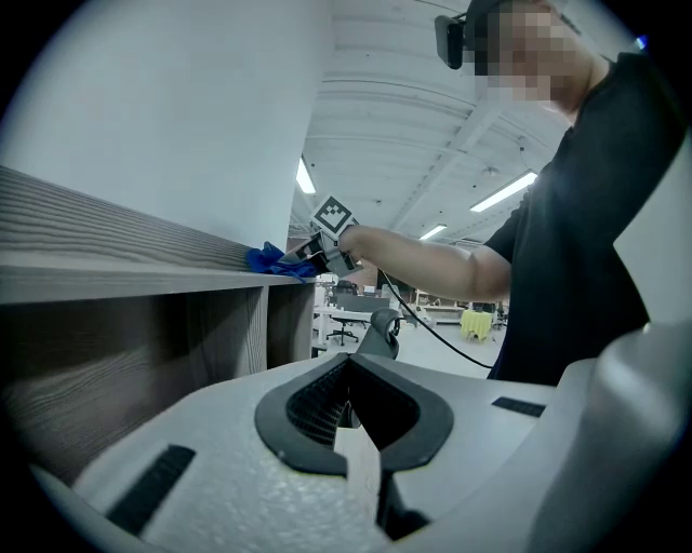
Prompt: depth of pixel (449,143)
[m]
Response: Depth: 1.408 metres.

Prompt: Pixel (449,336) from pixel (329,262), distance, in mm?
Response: Close to 4300 millimetres.

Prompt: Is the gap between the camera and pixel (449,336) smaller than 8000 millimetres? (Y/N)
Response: Y

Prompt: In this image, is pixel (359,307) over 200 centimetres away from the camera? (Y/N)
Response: Y

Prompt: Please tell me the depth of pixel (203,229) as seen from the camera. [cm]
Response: Pixel (203,229) sits about 20.9 centimetres away.

